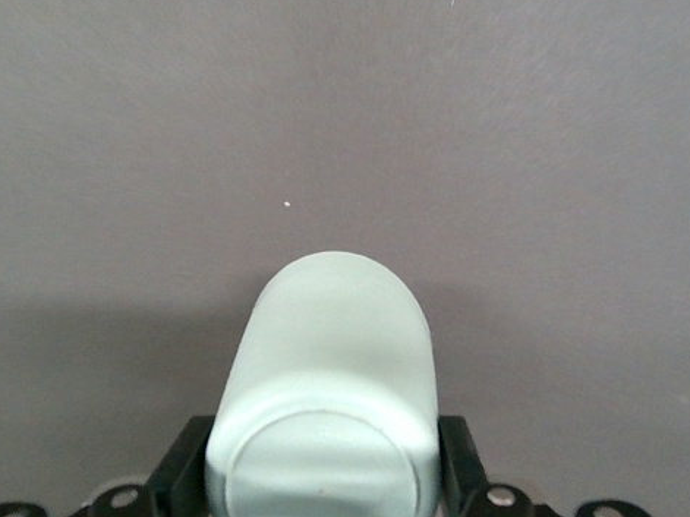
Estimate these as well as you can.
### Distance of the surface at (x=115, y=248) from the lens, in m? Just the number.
0.276

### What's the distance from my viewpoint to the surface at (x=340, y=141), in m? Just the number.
0.266

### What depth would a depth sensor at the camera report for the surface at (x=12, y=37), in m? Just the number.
0.264

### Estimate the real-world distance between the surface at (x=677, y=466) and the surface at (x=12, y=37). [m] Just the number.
0.387

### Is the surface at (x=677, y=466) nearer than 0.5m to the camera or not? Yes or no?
Yes.

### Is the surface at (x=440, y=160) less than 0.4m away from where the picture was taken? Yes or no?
Yes.

